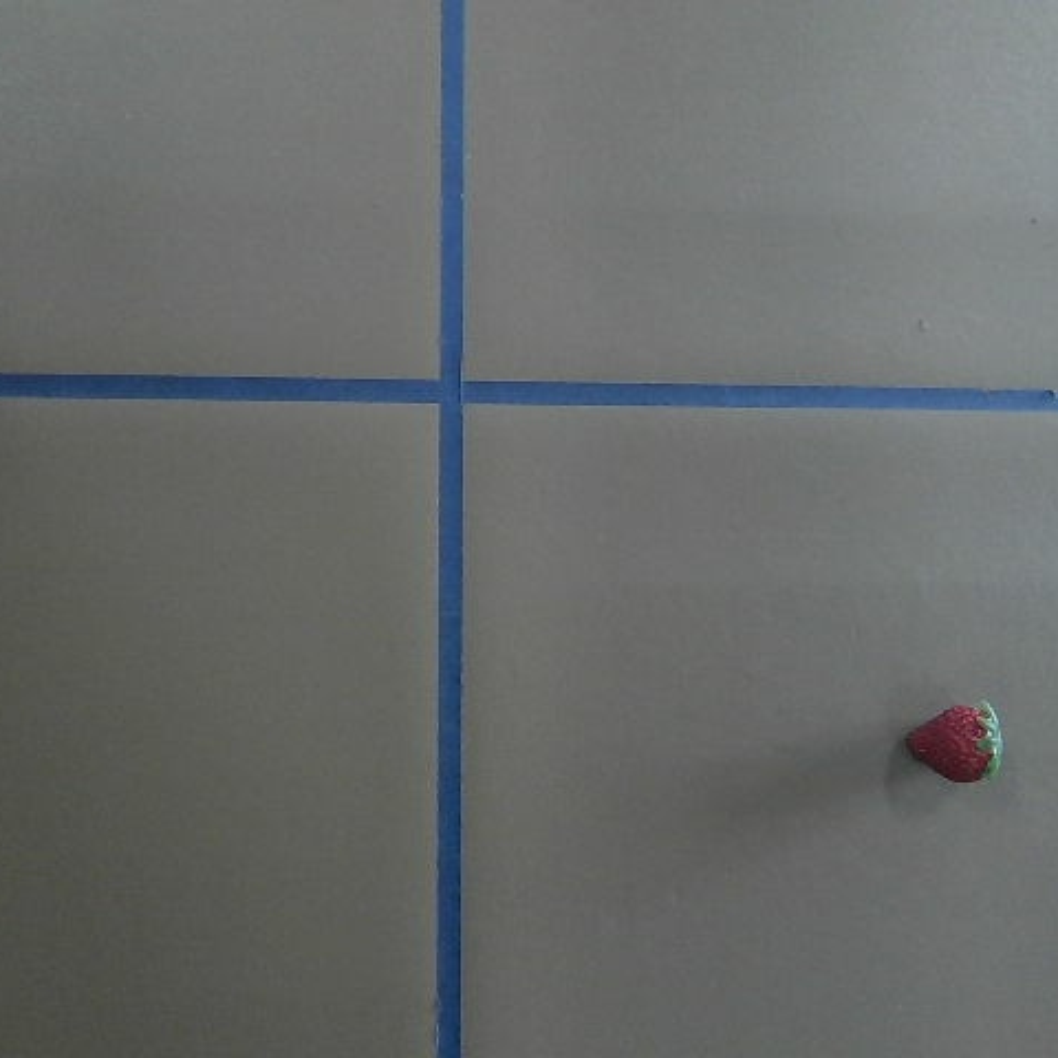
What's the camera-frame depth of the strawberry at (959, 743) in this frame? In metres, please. Close to 0.415 metres.
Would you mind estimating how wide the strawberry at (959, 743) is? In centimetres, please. About 3.4 centimetres.
